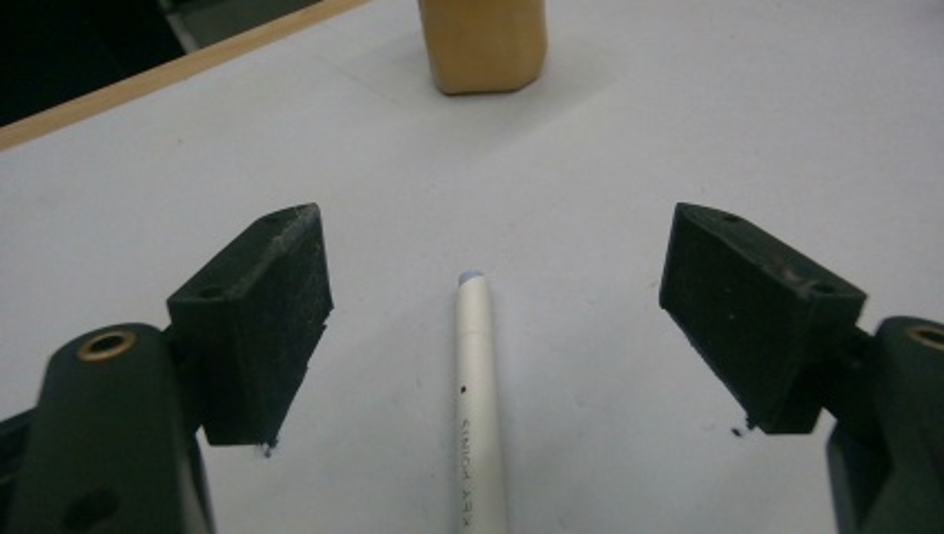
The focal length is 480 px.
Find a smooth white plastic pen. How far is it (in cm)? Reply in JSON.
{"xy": [490, 501], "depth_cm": 12.9}
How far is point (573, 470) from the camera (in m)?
0.137
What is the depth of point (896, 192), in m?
0.192
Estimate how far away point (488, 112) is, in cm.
26.8
